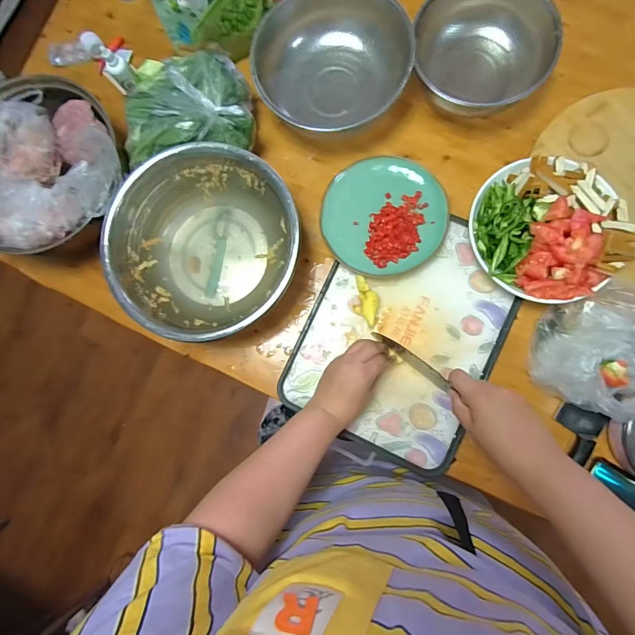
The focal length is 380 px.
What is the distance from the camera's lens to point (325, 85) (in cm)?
65.8

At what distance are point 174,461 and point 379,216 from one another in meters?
1.269

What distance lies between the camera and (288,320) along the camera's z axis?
0.646 m

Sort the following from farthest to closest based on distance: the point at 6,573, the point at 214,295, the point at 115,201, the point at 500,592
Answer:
the point at 6,573, the point at 214,295, the point at 115,201, the point at 500,592

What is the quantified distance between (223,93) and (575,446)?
0.746 m

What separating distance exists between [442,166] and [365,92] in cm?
18.6

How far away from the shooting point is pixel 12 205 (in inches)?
23.30

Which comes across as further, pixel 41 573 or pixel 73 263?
pixel 41 573

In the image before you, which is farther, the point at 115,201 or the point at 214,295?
the point at 214,295

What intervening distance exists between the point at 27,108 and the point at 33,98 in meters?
0.027

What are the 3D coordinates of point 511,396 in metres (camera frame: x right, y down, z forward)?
(0.218, 0.089, 0.425)

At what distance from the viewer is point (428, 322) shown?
0.594 m

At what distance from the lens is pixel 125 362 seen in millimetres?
1443

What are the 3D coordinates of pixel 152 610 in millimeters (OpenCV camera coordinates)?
(-116, 206, 267)

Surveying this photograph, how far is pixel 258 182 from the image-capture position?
1.911 ft

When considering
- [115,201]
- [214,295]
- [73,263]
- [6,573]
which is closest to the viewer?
[115,201]

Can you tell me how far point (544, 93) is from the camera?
61.5cm

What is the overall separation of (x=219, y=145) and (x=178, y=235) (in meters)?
0.162

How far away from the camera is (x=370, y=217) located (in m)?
0.607

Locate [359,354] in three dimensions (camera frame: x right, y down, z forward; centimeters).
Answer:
(5.9, 5.1, 52.9)

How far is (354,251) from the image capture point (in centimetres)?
60.3

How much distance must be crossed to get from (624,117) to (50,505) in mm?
1912
